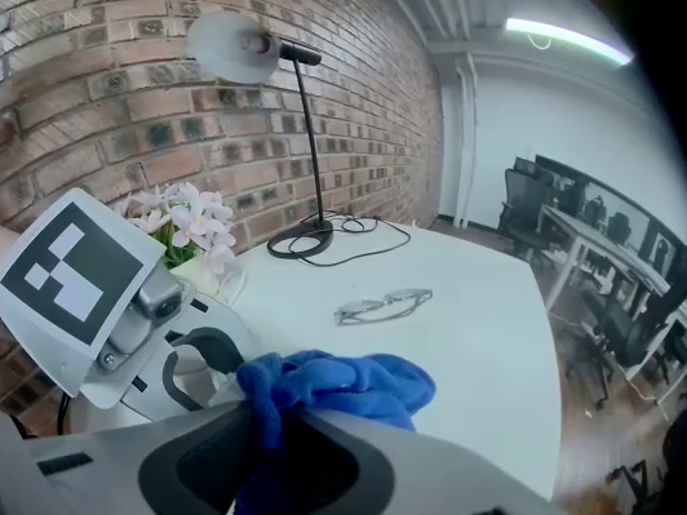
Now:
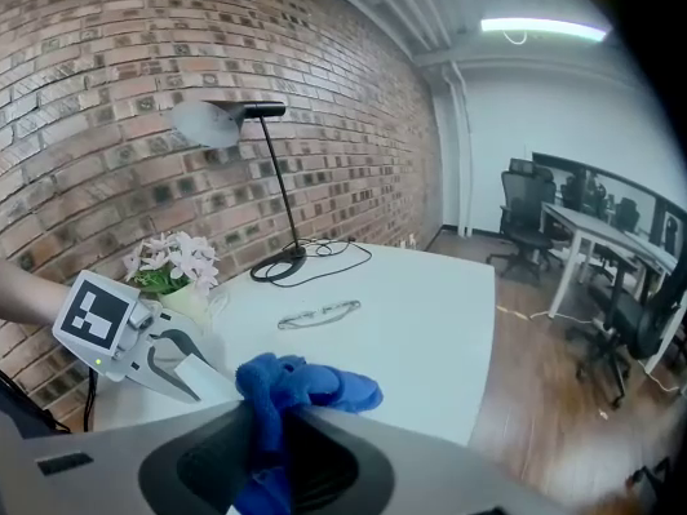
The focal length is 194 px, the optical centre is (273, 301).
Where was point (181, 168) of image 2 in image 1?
[188, 106]
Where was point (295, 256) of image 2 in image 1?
[319, 230]
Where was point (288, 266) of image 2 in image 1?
[316, 242]
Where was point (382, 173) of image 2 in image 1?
[396, 153]
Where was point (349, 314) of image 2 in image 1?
[419, 306]
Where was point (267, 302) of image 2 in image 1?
[307, 285]
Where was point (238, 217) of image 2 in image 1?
[254, 176]
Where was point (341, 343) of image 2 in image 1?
[427, 346]
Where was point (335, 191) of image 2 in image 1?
[355, 163]
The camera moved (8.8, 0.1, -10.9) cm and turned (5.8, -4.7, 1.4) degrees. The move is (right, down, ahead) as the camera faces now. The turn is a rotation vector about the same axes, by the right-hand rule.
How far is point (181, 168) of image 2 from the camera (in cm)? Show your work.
In image 1: (188, 106)
Lens distortion: too large to triangulate
Estimated depth: about 41.2 cm
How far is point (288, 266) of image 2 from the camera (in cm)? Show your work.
In image 1: (316, 242)
Lens distortion: small
With the camera's turn undone = (316, 242) rotated by (-5.8, 4.7, -1.4) degrees = (330, 261)
Disparity in x = 330 - 288 = 42 px
Pixels from centre = 330 - 273 = 57 px
Depth = (focal length * move right - pixels from centre * move ahead) / disparity = (194 * 8.8 - 57 * (-10.9)) / 42 = (1707.2 - (-621.3)) / 42 = 2328.5 / 42 = 55.4 cm
